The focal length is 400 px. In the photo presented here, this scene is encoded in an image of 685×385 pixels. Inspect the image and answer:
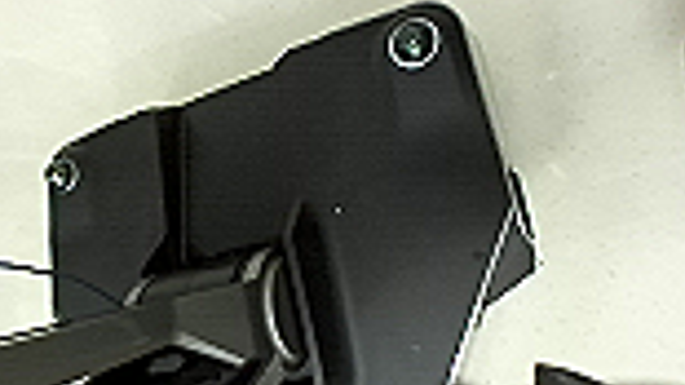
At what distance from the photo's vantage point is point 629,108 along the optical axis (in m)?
0.602

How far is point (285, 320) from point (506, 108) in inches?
19.32

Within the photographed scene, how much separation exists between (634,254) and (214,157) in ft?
2.075

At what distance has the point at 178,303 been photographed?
1.038 feet

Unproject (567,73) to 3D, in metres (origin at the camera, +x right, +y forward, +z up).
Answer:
(0.352, 0.626, 0.187)

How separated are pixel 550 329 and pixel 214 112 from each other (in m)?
0.607

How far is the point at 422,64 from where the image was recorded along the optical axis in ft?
1.383

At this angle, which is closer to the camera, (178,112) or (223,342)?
(223,342)

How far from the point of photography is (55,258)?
0.591 metres

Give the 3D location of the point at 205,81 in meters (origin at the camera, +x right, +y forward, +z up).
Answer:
(-0.286, 0.840, 0.231)

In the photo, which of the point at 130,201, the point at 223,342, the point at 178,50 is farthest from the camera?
the point at 178,50

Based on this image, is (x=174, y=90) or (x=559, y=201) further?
(x=174, y=90)

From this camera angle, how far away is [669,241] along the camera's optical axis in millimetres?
583

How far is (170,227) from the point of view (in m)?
0.530

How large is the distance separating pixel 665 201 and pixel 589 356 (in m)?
0.257

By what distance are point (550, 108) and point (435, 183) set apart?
347 mm

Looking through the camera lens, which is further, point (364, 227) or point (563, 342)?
point (563, 342)

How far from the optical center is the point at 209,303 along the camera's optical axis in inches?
13.26

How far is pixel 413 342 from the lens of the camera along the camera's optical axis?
390 millimetres

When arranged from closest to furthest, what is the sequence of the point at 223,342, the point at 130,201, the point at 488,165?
the point at 223,342, the point at 488,165, the point at 130,201

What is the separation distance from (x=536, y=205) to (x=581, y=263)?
0.108 m

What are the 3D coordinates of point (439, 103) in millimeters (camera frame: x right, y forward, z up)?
(101, 415, 92)

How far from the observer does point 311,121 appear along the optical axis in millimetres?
457
